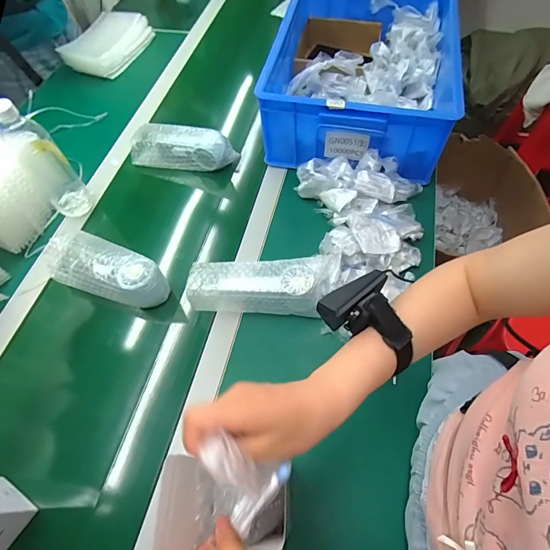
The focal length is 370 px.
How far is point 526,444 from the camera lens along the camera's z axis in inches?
8.55

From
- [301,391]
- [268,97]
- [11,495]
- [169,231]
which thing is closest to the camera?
[301,391]

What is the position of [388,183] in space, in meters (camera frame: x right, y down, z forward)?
(0.197, -0.159, 0.624)

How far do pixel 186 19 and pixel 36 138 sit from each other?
0.686 m

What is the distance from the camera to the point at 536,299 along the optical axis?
291mm

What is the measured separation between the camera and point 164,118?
61.81 inches

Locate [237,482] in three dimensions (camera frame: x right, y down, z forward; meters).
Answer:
(-0.022, 0.125, 0.225)

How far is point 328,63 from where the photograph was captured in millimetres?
692

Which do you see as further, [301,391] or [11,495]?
[11,495]

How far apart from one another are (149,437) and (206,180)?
502 millimetres

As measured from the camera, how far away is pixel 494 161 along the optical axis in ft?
4.058

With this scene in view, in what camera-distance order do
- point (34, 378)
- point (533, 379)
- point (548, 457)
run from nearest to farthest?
point (548, 457) → point (533, 379) → point (34, 378)

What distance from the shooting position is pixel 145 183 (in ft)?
3.498

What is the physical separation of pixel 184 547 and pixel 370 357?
202 millimetres

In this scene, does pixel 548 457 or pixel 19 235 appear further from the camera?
pixel 19 235

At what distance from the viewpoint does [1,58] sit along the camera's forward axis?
858 mm

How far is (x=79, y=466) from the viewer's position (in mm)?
857

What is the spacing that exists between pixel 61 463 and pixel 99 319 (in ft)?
1.040

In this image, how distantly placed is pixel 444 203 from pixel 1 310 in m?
1.442

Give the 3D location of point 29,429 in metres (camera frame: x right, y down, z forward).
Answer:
(-0.507, 0.320, 0.788)

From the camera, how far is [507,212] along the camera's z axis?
1309 millimetres

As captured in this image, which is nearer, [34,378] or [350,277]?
[350,277]

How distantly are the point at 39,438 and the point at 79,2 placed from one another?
1191 mm
